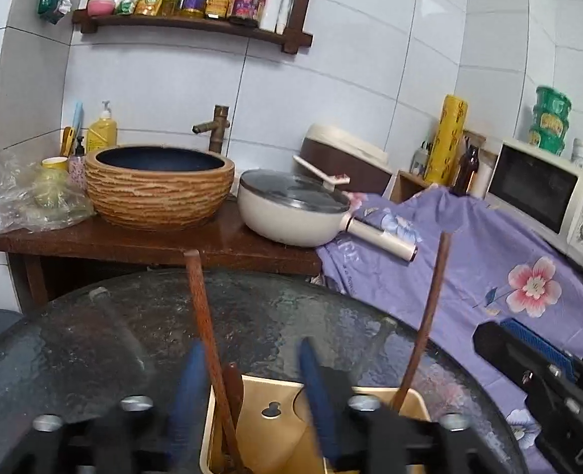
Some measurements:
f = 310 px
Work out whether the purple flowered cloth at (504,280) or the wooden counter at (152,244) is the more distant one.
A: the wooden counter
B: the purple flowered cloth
B
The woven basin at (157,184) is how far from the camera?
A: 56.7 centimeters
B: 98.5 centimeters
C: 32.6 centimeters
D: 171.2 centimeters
A
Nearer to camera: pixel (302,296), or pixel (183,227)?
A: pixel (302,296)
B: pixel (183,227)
A
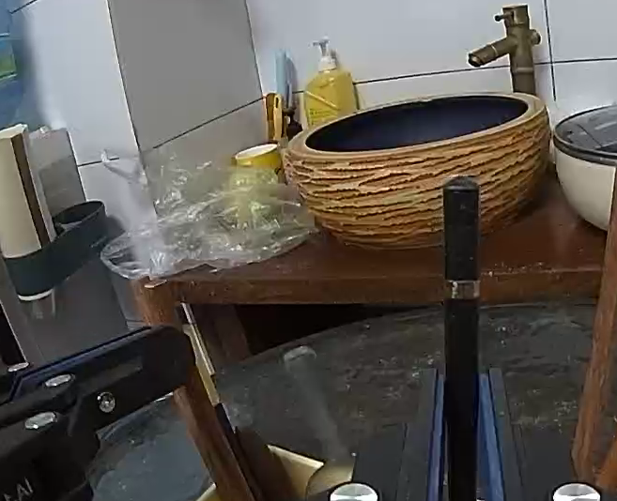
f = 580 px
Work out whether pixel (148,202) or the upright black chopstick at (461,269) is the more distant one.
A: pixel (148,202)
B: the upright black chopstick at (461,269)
A
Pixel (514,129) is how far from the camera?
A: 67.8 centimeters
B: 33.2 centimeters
A
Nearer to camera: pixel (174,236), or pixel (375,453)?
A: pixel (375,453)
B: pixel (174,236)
A
